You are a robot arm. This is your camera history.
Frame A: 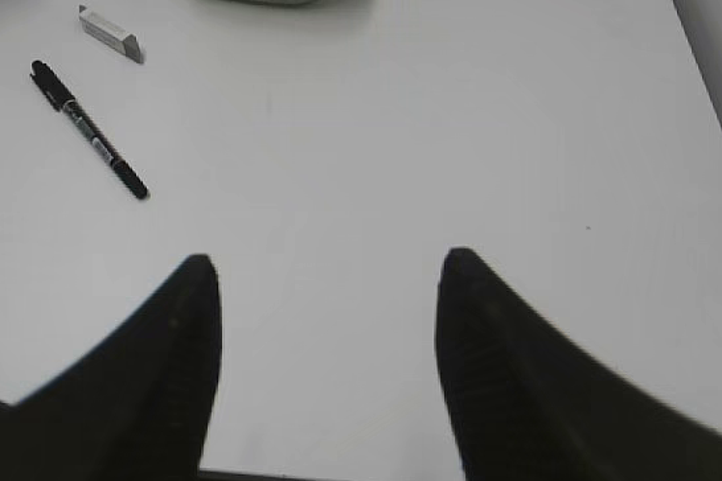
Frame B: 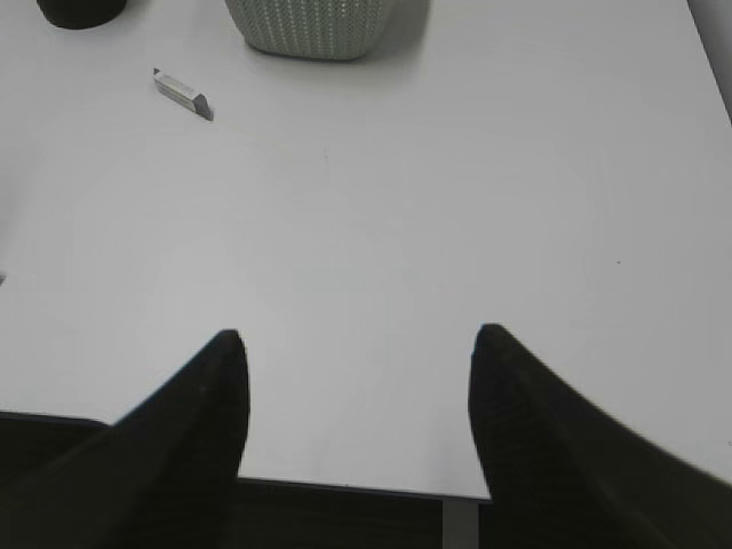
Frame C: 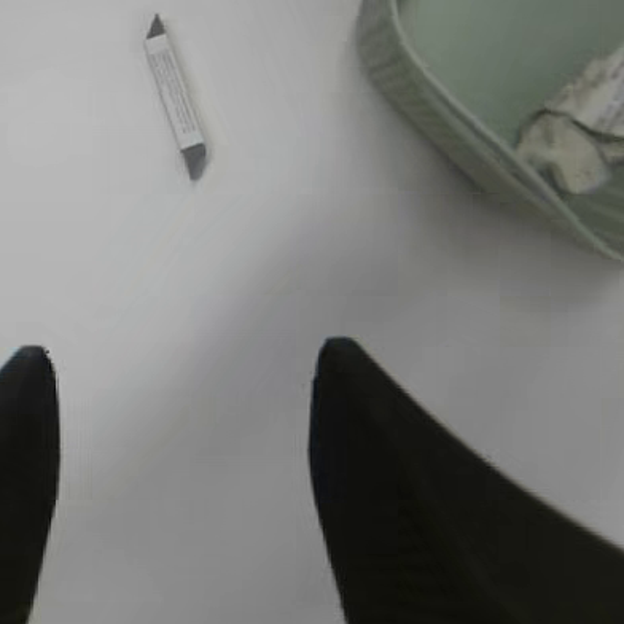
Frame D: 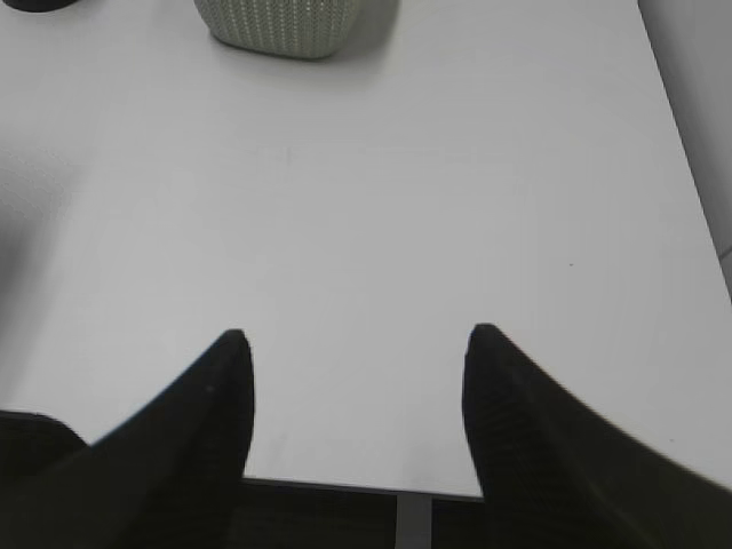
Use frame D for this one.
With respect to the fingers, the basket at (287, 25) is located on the left.
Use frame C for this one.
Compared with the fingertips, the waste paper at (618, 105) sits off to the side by 0.164 metres to the right.
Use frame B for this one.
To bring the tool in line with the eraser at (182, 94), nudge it left.
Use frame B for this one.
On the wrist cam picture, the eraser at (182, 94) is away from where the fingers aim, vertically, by 0.005 metres up.
